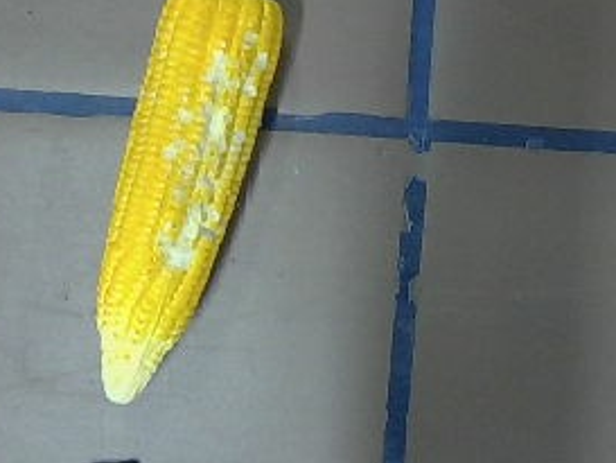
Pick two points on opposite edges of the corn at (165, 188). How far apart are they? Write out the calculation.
Real size ≈ 4.7 cm
Endpoints: (121, 176), (232, 206)
Size in pixels = √((232 - 121)² + (206 - 176)²) = 115 px
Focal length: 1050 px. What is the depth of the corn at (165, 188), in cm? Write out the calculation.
Distance = focal length × real size / size in pixels = 1050 × 4.7 / 115 = 42.9 cm
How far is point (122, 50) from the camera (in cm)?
45.5
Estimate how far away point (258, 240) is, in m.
0.47
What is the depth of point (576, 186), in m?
0.47
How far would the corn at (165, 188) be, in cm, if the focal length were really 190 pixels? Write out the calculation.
Distance = focal length × real size / size in pixels = 190 × 4.7 / 115 = 7.8 cm
